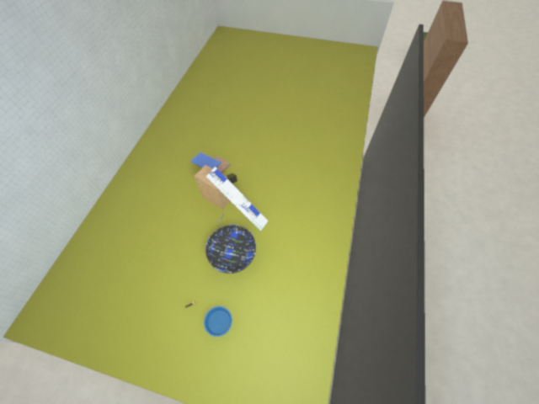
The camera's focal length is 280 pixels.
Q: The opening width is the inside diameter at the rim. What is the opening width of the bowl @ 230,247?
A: ~14.9 cm
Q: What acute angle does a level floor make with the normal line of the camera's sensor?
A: ~59°
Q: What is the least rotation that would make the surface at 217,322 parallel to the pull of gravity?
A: ~90°
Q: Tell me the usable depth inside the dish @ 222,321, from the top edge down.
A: ~1.9 cm
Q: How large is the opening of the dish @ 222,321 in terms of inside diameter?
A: ~7.0 cm
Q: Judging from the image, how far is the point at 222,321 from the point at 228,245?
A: ~22.9 cm
